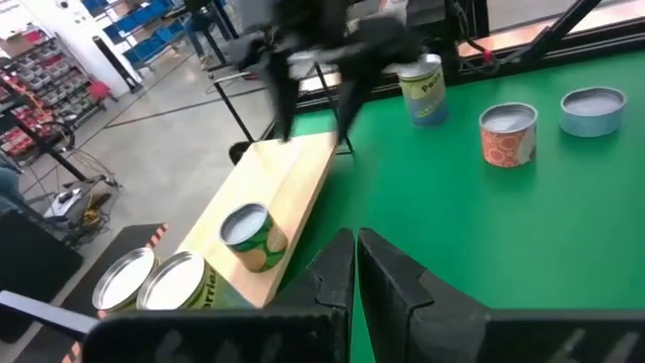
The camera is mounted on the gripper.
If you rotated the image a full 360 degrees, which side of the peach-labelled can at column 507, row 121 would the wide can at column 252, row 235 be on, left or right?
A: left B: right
A
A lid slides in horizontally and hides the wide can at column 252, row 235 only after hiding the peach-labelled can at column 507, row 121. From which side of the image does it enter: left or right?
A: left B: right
B
